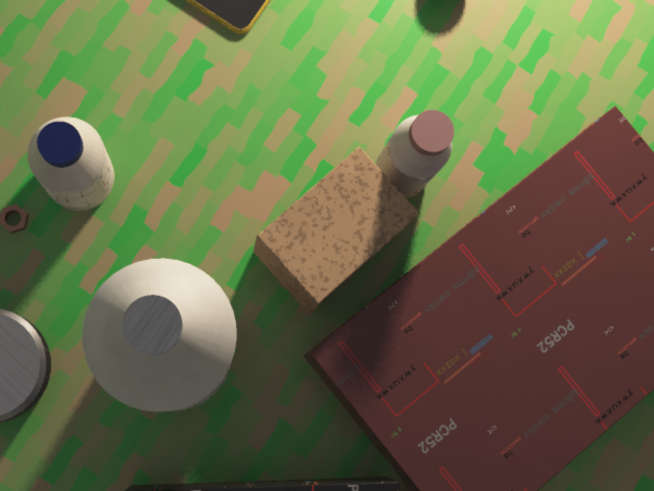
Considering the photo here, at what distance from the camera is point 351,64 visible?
3.023 ft

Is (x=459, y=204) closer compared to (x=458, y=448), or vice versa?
(x=458, y=448)

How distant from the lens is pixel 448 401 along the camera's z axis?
2.729ft

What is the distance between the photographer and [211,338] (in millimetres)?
621

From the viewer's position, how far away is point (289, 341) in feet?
2.90

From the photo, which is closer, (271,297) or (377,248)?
(377,248)

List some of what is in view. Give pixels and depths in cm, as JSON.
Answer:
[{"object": "box", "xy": [333, 229], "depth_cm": 81.5}, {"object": "bottle", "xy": [159, 336], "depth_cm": 56.7}, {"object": "nut", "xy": [13, 210], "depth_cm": 86.8}]

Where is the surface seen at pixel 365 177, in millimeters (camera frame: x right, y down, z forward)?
(28, -50, 823)

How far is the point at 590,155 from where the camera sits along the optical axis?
870 mm

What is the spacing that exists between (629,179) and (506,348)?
0.542 ft

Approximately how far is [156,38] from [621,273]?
41.2cm

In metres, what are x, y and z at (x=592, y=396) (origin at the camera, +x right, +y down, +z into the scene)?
(0.199, 0.113, 0.843)

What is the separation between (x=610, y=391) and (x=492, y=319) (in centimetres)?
10.4

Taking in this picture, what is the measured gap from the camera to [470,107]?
926mm

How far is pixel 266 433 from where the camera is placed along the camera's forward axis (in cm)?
87.2

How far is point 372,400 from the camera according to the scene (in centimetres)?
82.7

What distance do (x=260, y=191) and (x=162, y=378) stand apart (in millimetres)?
314
